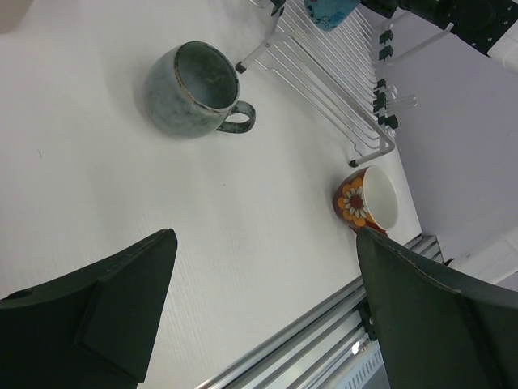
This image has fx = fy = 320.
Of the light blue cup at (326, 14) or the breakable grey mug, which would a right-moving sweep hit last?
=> the light blue cup
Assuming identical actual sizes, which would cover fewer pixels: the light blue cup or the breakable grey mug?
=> the light blue cup
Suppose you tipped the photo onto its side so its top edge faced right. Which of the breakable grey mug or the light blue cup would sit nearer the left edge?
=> the breakable grey mug
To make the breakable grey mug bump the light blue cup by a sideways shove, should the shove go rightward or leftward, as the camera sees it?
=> rightward
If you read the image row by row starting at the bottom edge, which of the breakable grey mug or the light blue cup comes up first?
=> the breakable grey mug
